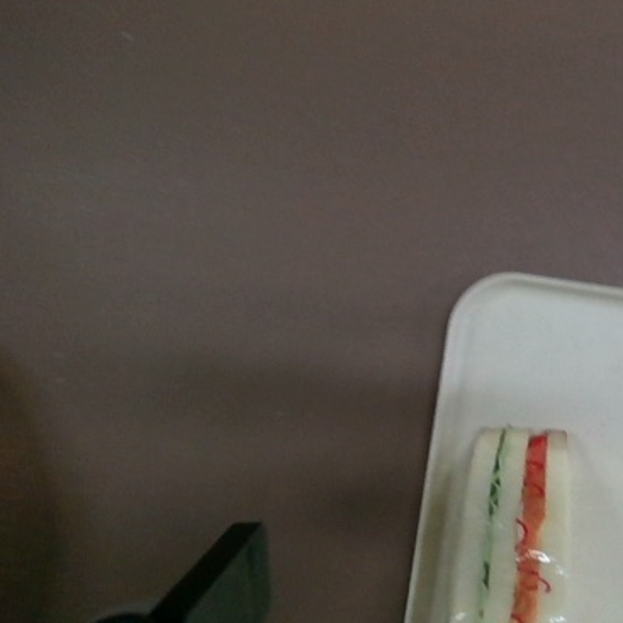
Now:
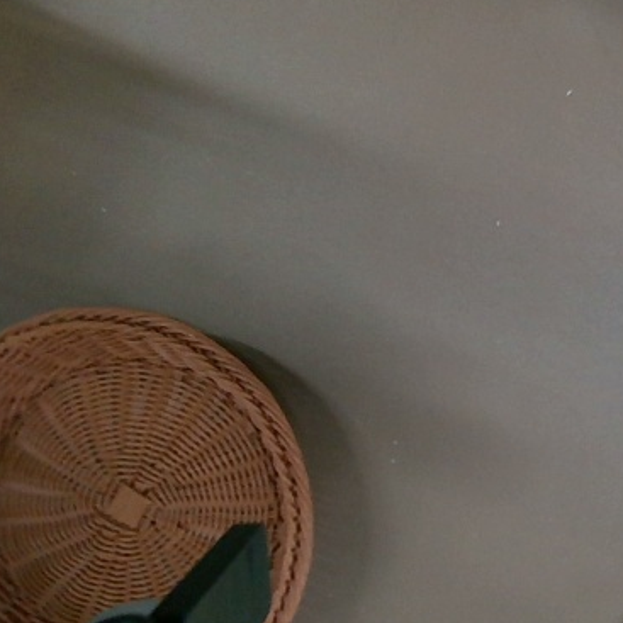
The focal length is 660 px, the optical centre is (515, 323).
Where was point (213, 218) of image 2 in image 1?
out of view
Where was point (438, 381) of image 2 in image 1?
[97, 255]
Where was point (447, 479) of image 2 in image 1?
[135, 383]
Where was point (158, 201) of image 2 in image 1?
out of view
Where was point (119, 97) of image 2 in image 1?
out of view
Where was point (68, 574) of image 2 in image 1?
out of view
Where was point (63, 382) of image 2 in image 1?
out of view
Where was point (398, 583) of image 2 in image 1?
[100, 534]
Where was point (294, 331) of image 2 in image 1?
out of view
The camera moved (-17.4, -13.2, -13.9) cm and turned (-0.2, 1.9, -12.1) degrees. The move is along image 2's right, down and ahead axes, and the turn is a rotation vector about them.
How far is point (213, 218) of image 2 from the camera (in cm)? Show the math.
Same point in image 1: out of view, so can't triangulate
Depth ≈ 49.6 cm
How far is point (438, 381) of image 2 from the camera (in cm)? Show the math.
Same point in image 1: (97, 255)
Lens distortion: small
Corrected for the turn = (97, 255) rotated by (0.2, -1.9, 12.1) degrees = (90, 161)
Parallax in x = 90 - 438 = -348 px
Pixels from centre = 90 - 515 = -425 px
Depth = (focal length × move right - pixels from centre × move ahead) / parallax = (660 × (-17.4) - (-425) × (-13.9)) / (-348) = (-11484 - 5907.5) / (-348) = -17391.5 / (-348) = 50.0 cm
